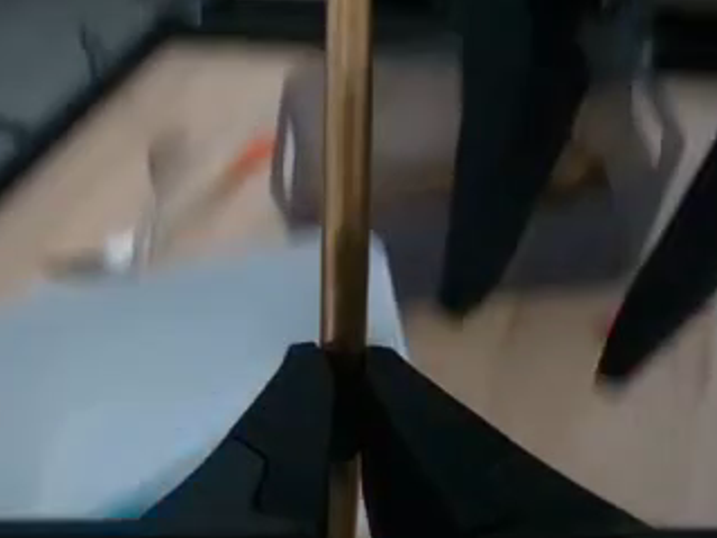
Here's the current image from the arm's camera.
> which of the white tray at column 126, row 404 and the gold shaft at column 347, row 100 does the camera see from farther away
The white tray, it's more distant.
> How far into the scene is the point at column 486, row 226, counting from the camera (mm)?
That's 149 millimeters.
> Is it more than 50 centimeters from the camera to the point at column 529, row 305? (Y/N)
N
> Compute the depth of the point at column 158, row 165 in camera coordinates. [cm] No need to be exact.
Around 53 centimeters.
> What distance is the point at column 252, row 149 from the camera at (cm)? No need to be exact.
I'd say 53 centimeters.
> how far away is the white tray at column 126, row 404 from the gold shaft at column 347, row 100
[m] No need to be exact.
About 0.31 meters apart.
